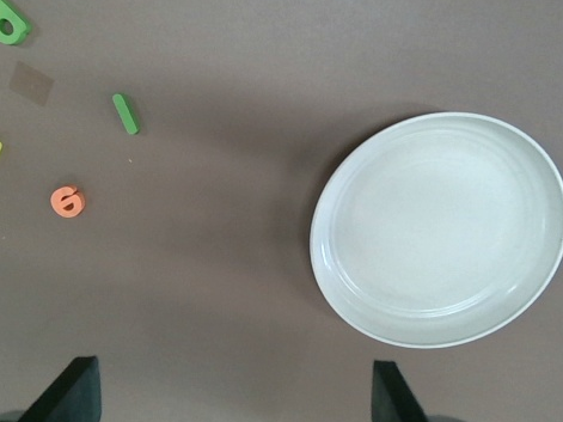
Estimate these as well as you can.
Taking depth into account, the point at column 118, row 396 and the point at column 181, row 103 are two hundred eighty-nine millimetres apart.
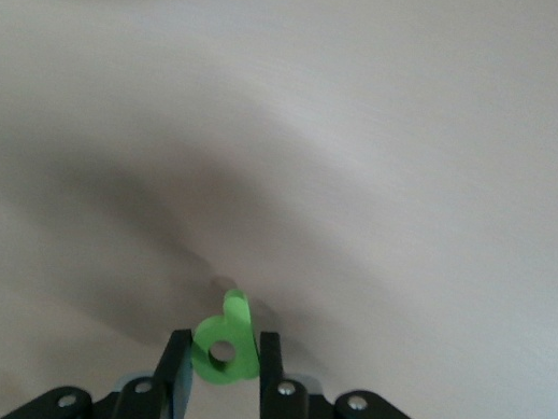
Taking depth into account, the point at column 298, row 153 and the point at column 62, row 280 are one hundred five millimetres apart.
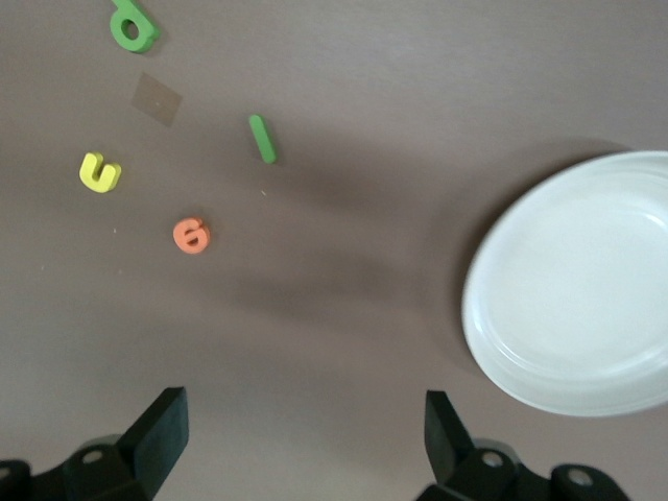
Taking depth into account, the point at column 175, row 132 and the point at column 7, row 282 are one hundred ninety-nine millimetres apart.
